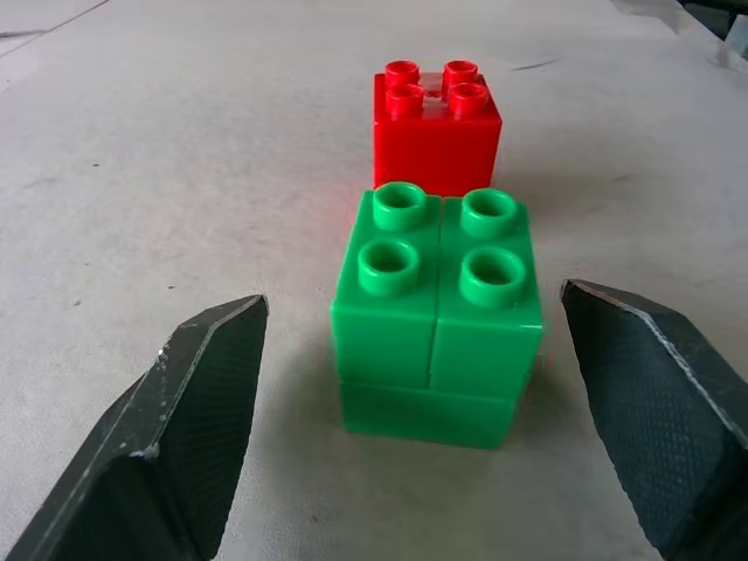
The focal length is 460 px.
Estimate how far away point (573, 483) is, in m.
0.085
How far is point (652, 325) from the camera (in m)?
0.071
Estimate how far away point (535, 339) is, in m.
0.070
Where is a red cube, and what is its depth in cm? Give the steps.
Location: (437, 122)
Opposite edges: (374, 128), (500, 128)
Apparent size = 500 - 374 = 126 px
Actual size ≈ 3.2 cm
Distance from the camera = focal length · actual size / apparent size = 460 · 3.2 / 126 = 11.7 cm
